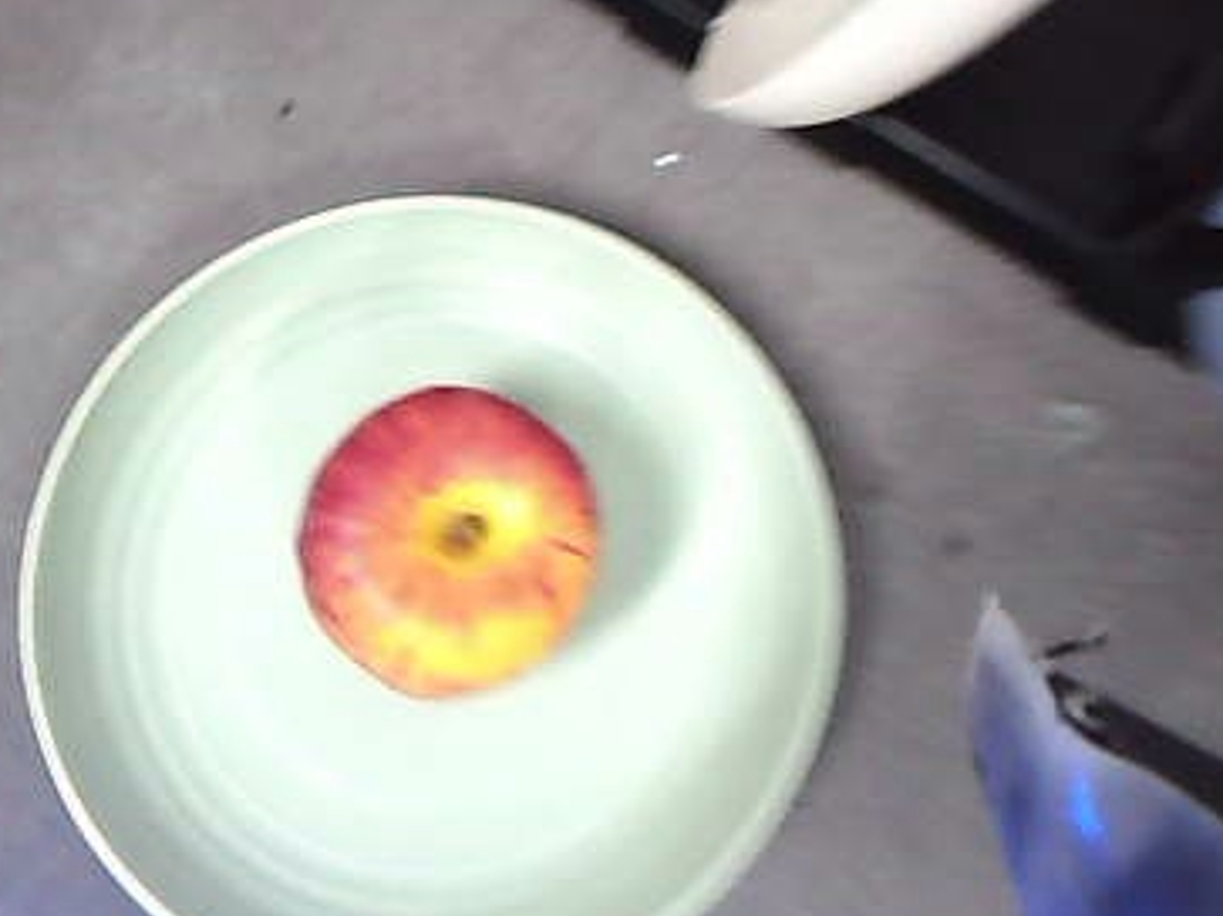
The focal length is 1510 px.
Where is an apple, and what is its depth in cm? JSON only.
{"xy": [453, 513], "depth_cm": 33.1}
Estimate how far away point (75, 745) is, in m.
0.370
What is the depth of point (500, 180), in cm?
42.0
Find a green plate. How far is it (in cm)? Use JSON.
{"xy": [372, 850], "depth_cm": 37.6}
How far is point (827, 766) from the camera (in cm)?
38.0
